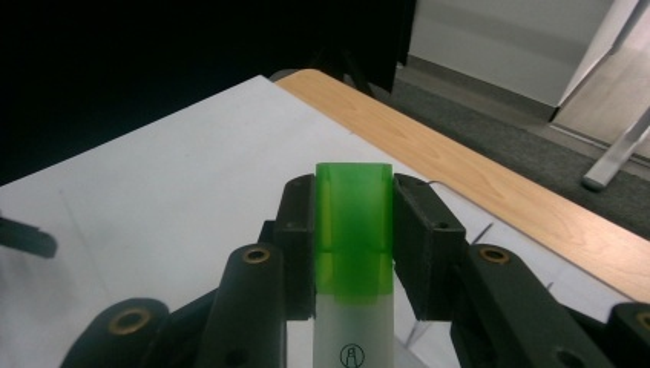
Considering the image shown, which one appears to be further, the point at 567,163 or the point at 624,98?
the point at 624,98

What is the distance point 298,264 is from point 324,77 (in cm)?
51.4

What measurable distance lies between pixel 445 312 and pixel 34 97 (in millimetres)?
980

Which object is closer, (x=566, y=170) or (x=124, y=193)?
(x=124, y=193)

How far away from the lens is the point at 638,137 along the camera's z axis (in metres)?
1.299

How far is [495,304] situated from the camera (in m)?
0.053

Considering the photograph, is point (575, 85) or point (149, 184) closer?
point (149, 184)

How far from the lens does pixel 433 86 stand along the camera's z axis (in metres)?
1.709

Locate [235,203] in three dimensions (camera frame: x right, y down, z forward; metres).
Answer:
(-0.090, 0.020, 0.337)

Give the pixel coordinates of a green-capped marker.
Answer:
(354, 230)

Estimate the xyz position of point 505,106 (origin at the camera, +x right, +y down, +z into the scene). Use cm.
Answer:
(85.8, -36.6, 157.4)

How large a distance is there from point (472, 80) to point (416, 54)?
34.9 centimetres

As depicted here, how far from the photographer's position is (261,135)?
412 millimetres

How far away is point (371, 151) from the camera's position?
387 mm

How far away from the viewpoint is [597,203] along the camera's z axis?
1.161m

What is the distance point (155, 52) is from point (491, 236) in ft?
3.127

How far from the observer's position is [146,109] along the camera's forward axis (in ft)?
3.156

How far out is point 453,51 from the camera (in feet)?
5.447
